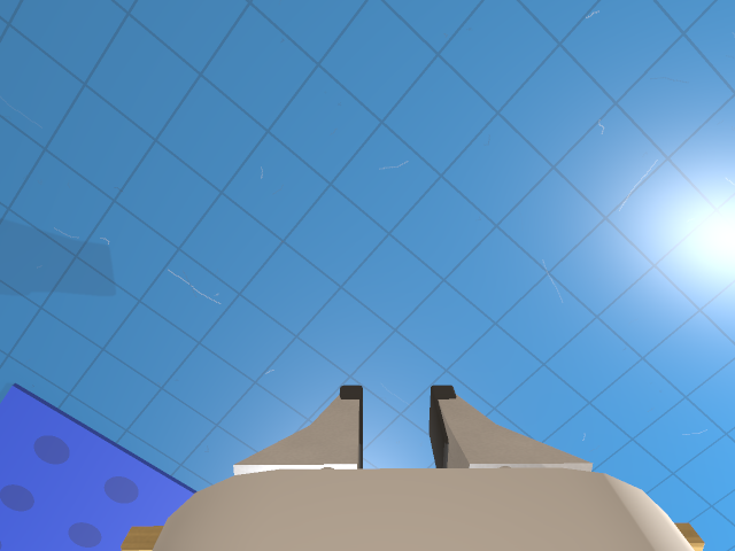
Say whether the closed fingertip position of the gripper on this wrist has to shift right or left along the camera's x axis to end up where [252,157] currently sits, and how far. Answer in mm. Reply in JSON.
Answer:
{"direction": "left", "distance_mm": 58}

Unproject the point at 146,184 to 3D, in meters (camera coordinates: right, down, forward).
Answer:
(-0.097, -0.040, 0.213)

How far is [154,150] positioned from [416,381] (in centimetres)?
16.2

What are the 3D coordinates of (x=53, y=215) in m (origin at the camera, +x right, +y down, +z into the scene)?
(-0.141, -0.027, 0.218)

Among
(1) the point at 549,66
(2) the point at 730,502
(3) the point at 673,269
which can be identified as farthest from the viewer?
(2) the point at 730,502

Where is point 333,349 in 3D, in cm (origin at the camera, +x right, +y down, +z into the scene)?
(-1.7, 3.6, 23.9)

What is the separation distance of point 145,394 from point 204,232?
0.309 ft

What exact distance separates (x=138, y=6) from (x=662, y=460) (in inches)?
12.89

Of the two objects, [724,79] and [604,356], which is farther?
[604,356]

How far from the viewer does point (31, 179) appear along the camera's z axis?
0.212 metres

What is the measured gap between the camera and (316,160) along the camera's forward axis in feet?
0.684

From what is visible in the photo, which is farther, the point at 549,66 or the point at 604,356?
the point at 604,356

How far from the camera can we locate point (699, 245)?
8.64 inches

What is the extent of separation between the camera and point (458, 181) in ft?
0.692

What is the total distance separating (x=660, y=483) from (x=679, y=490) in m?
0.012

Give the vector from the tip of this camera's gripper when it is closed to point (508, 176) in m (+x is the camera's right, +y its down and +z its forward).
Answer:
(0.052, -0.085, 0.059)

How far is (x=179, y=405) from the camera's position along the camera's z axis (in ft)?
0.822

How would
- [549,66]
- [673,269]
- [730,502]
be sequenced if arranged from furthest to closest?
[730,502]
[673,269]
[549,66]

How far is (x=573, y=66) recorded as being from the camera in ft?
0.640

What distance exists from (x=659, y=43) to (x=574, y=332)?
128 mm

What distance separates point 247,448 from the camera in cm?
25.9

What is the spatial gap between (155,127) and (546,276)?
0.604 ft

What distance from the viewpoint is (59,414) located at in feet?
0.821

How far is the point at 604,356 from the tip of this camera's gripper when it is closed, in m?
0.139

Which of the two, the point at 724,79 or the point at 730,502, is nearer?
the point at 724,79

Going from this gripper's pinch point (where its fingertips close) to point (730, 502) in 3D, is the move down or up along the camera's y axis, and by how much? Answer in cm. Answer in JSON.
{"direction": "down", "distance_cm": 8.3}

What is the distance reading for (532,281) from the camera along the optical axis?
0.226m
